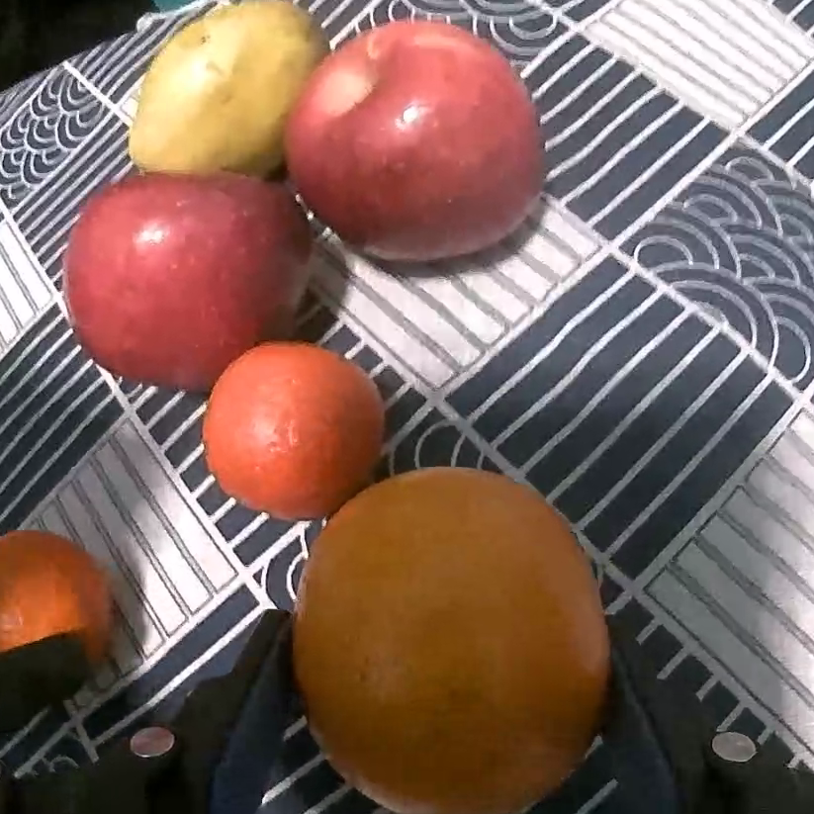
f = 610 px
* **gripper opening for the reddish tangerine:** 4.4 cm.
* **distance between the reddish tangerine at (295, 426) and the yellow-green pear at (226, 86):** 11.5 cm.
